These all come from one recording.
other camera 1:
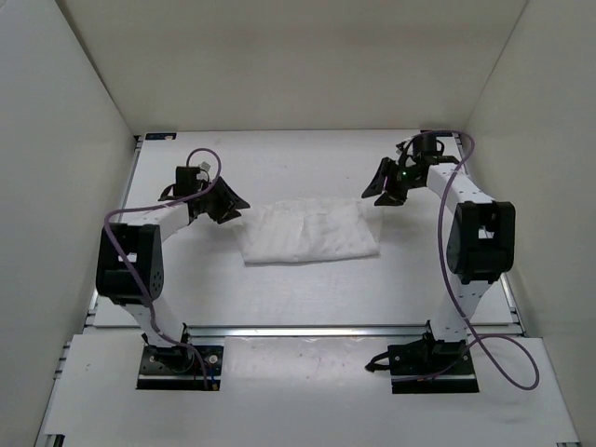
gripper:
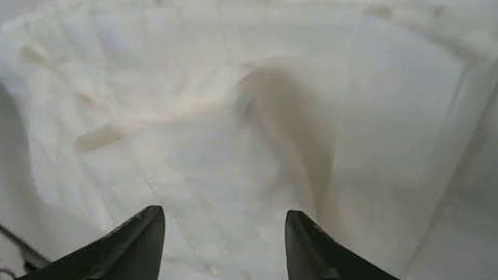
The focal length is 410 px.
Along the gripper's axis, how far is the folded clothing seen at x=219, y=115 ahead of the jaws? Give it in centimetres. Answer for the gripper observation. 9.2 cm
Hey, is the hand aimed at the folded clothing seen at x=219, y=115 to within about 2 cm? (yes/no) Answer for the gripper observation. no
